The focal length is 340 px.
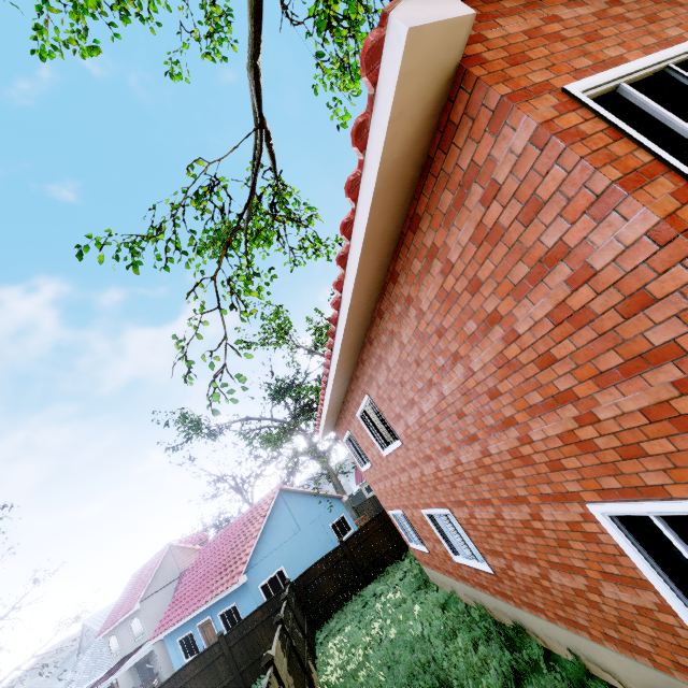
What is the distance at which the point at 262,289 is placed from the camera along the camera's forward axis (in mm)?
8984

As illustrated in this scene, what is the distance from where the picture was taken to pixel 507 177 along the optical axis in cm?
273

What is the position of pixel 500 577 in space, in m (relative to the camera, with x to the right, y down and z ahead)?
(3.06, 4.58, 6.74)

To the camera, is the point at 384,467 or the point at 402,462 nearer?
the point at 402,462

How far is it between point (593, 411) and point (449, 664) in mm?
8226

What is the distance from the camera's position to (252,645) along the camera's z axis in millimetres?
15094

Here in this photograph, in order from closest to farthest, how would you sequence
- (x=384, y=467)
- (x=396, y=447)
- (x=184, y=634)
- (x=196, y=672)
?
(x=396, y=447) < (x=384, y=467) < (x=196, y=672) < (x=184, y=634)

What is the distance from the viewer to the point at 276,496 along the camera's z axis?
22.8 meters

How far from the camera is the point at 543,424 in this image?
3.71 m

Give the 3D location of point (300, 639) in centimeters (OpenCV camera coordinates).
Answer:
(-151, 1021, 1190)

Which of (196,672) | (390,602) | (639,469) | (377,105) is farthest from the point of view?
(196,672)

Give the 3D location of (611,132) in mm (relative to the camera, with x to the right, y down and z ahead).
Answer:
(1875, -1482, 2414)

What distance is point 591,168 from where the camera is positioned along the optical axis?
223cm

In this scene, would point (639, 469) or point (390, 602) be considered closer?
point (639, 469)

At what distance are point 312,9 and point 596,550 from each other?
829cm

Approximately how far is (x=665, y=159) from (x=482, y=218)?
48.1 inches

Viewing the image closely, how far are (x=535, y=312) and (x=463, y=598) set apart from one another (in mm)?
10087

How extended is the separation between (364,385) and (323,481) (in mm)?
61709

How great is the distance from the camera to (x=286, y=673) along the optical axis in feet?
27.1

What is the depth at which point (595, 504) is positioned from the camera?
3602 mm

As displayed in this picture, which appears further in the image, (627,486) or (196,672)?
(196,672)

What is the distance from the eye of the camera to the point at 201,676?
14492mm

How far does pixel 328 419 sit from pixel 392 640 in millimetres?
6553
